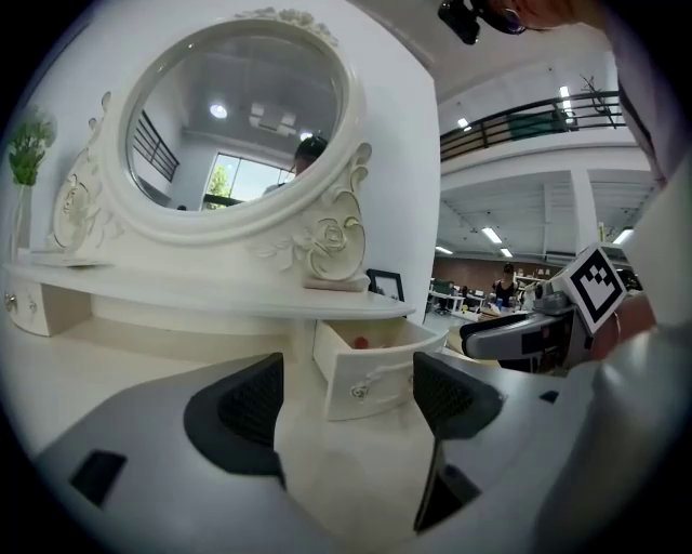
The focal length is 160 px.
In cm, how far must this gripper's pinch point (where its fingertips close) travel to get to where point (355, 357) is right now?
1.3

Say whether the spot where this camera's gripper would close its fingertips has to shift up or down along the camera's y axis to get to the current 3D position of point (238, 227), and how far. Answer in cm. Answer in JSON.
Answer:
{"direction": "up", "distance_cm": 12.3}

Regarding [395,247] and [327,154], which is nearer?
[327,154]

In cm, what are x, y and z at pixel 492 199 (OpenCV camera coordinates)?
(265.3, -138.2, 223.7)

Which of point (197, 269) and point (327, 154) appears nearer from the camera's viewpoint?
point (197, 269)

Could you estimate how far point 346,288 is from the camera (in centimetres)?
31.3

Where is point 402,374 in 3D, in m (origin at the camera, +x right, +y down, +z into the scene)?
(0.052, 0.094, 0.135)

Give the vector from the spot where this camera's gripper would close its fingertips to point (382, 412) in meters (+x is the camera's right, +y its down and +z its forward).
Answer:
(0.027, 0.085, 0.023)

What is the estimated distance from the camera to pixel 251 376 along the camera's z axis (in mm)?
70

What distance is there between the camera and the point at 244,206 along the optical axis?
0.21 metres

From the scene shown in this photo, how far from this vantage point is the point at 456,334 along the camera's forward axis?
1.751 feet

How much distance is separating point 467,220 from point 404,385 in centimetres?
457.1

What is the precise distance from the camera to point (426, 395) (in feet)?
0.27

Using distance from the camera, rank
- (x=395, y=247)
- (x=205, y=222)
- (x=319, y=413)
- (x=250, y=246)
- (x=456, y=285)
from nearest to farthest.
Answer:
(x=319, y=413) → (x=205, y=222) → (x=250, y=246) → (x=395, y=247) → (x=456, y=285)

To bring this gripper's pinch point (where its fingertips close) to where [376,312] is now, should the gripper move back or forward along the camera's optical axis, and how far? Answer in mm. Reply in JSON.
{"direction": "forward", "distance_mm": 91}

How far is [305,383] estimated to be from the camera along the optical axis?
0.17 meters

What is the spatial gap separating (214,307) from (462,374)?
0.20 meters

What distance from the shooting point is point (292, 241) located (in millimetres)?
267

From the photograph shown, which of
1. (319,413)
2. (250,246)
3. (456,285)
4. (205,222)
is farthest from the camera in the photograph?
(456,285)

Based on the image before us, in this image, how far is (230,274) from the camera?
224 millimetres

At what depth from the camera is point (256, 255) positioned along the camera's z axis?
242mm

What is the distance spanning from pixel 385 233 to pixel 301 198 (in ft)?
0.81

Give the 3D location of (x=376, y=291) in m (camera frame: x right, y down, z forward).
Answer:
(0.071, 0.040, 0.386)

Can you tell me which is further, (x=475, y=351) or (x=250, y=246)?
(x=250, y=246)

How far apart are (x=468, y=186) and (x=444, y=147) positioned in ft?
2.66

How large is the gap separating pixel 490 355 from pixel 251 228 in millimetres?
339

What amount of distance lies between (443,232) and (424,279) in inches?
166.41
